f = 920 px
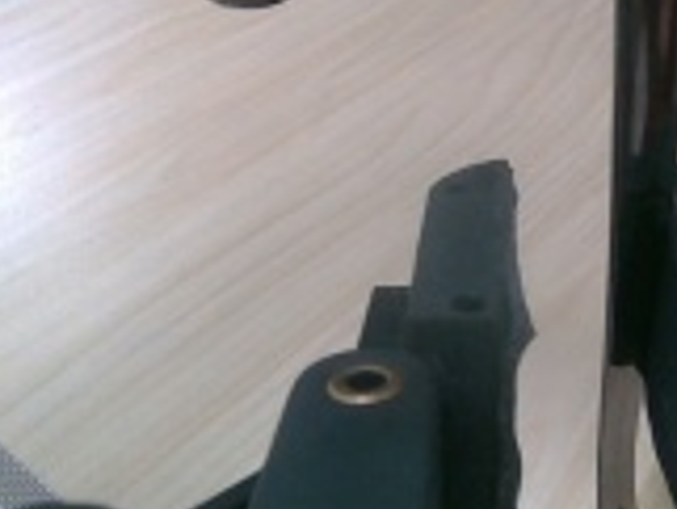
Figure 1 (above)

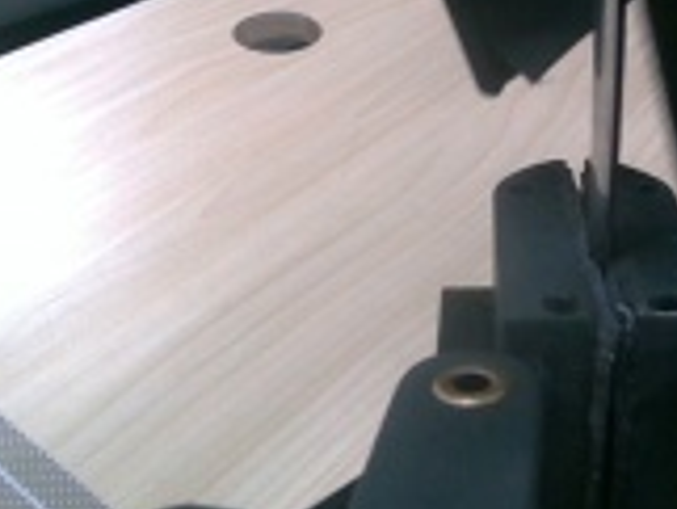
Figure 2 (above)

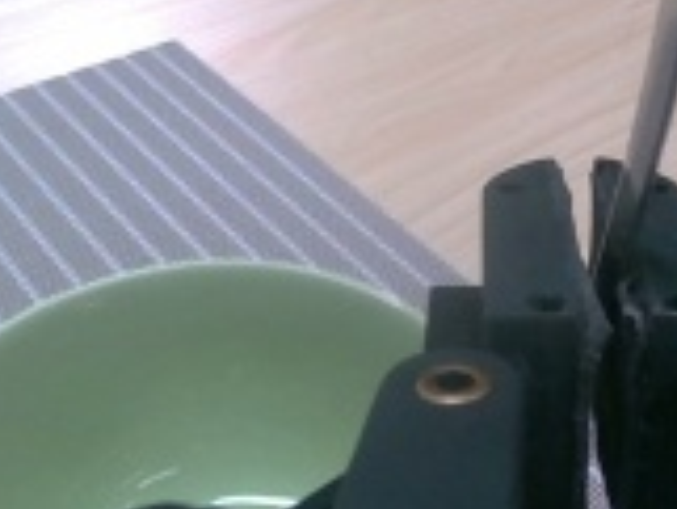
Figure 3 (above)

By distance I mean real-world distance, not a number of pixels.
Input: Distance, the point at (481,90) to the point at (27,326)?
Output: About 0.251 m.
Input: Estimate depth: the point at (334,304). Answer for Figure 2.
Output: About 0.357 m.
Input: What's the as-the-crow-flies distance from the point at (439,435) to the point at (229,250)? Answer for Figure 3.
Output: About 0.263 m.
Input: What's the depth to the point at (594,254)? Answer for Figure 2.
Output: About 0.102 m.
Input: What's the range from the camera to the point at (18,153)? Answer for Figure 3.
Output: About 0.359 m.
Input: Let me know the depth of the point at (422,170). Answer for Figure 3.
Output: About 0.358 m.
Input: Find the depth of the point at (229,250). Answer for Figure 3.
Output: About 0.324 m.
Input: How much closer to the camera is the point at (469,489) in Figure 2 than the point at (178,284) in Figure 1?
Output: 0.266 m.
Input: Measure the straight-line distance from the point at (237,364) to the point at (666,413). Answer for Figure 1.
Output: About 0.233 m.
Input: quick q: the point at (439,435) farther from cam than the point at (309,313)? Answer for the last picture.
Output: No.
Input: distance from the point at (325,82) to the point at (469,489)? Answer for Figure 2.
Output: About 0.422 m.
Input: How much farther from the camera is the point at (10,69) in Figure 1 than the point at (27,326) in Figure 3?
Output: 0.237 m.
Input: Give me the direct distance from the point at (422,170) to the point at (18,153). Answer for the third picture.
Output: About 0.150 m.
